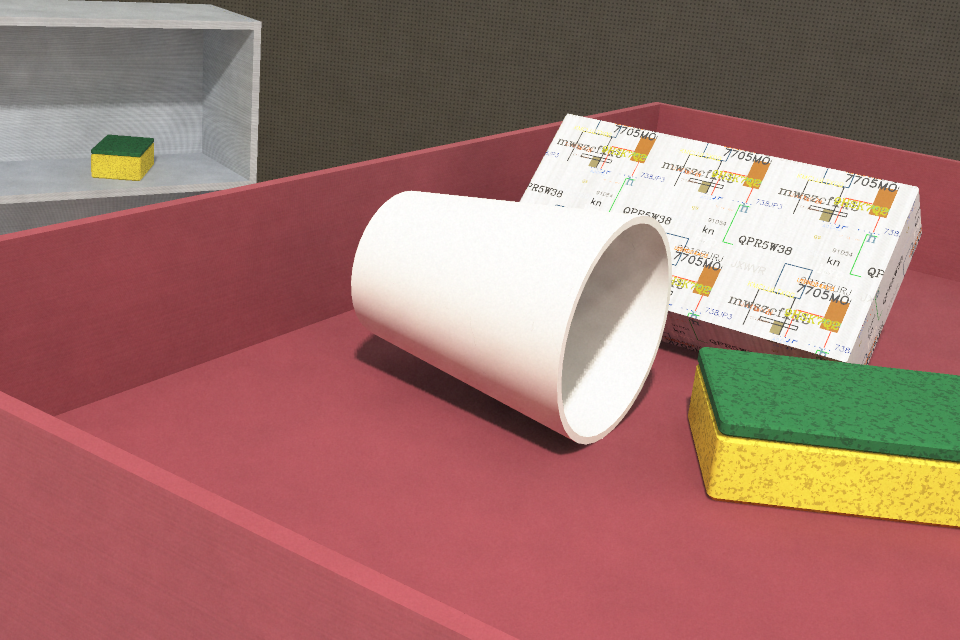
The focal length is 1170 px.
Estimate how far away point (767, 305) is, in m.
0.523
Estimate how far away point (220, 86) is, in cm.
178.5
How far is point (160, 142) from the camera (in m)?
1.833
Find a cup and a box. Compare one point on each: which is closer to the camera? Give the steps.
Cup: pixel (520, 301), depth ≈ 42.5 cm
Box: pixel (747, 237), depth ≈ 54.2 cm
Depths: 42.5 < 54.2
Closer: cup
